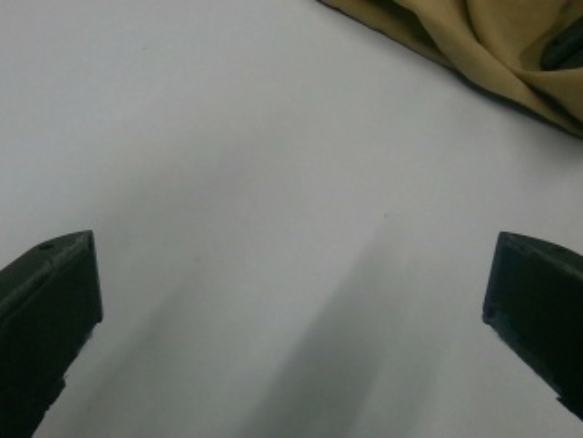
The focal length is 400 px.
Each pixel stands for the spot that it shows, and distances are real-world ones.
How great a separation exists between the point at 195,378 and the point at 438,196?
118 mm

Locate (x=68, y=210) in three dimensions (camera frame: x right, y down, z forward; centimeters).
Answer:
(-7.5, -0.3, 12.6)

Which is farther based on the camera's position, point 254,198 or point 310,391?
point 254,198

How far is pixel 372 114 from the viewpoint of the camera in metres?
0.184

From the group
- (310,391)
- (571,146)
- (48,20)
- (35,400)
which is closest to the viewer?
(35,400)

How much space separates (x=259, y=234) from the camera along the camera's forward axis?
0.140 m

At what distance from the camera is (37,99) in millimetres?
145

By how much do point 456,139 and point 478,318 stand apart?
84 mm

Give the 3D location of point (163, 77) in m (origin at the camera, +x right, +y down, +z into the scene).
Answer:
(-0.056, -0.061, 0.166)

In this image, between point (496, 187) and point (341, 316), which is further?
point (496, 187)

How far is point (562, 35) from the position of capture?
211 mm

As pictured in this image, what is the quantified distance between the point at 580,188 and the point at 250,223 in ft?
0.507

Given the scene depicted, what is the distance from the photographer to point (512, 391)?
13.3 cm

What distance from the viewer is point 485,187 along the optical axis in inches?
6.98

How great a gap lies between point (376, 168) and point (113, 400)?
12.7cm

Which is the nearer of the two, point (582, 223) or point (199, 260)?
point (199, 260)

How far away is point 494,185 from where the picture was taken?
17.9 centimetres

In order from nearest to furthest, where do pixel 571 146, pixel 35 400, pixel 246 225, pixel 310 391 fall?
1. pixel 35 400
2. pixel 310 391
3. pixel 246 225
4. pixel 571 146

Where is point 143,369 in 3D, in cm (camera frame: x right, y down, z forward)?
(-4.2, 4.3, 10.9)

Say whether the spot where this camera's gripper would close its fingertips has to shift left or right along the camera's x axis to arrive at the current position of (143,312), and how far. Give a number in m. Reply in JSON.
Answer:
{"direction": "left", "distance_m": 0.045}

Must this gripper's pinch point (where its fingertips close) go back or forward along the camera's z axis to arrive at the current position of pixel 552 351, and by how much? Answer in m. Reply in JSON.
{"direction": "back", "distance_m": 0.038}

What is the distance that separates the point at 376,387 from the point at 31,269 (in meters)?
0.101

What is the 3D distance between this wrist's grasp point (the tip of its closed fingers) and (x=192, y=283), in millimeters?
36

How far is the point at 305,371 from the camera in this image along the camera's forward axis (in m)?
0.120

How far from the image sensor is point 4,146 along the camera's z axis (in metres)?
0.132

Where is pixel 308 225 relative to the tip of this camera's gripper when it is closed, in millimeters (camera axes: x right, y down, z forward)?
(6, -5, 32)
